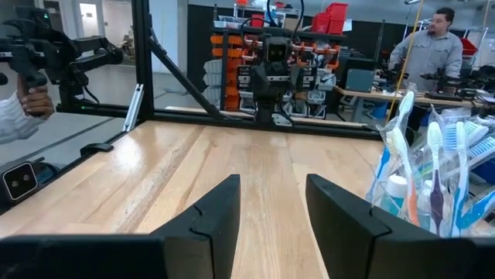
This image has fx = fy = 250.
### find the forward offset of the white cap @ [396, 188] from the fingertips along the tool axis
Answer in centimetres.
16.9

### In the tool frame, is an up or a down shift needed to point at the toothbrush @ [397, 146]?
down

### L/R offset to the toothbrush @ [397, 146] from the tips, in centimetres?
15.7 right

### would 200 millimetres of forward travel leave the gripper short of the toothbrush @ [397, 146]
No

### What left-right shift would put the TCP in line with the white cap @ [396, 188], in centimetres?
17.1 right

